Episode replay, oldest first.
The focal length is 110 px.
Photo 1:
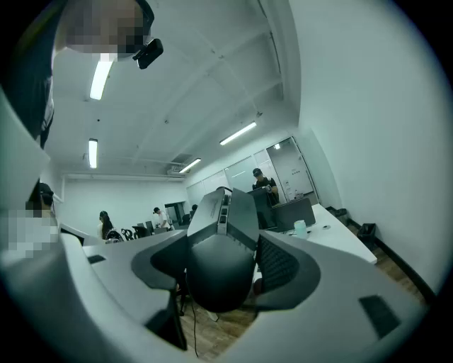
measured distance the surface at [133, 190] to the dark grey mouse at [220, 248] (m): 4.93
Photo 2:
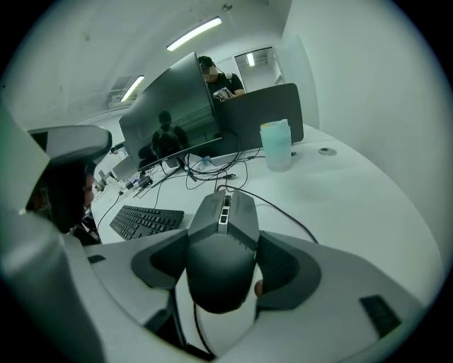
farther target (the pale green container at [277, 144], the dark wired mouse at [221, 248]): pale green container
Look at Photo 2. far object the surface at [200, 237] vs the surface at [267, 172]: surface at [267, 172]
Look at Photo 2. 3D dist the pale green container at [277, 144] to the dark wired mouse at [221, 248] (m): 0.26
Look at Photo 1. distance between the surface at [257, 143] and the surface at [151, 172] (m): 4.43
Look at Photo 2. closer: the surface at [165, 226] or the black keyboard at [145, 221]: surface at [165, 226]
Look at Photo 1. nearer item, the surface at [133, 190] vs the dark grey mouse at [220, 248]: dark grey mouse at [220, 248]
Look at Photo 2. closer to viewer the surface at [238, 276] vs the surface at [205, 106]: surface at [238, 276]
